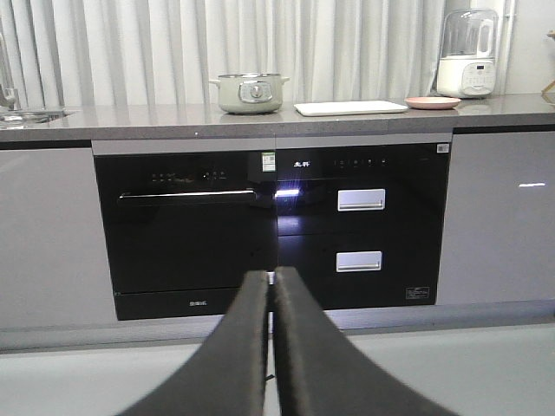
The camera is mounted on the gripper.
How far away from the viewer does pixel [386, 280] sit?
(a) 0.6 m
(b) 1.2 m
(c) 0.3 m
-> (b) 1.2 m
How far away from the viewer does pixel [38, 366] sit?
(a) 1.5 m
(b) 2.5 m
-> (a) 1.5 m
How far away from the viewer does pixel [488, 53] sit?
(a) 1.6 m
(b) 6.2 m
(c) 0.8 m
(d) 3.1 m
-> (a) 1.6 m
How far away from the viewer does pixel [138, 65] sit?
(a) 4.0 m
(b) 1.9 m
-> (b) 1.9 m
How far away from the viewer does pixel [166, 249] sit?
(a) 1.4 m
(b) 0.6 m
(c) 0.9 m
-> (a) 1.4 m
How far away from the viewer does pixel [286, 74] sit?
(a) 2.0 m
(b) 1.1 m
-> (a) 2.0 m
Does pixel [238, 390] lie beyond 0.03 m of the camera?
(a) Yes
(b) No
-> (a) Yes
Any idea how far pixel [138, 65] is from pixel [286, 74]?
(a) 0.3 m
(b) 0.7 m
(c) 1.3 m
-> (b) 0.7 m
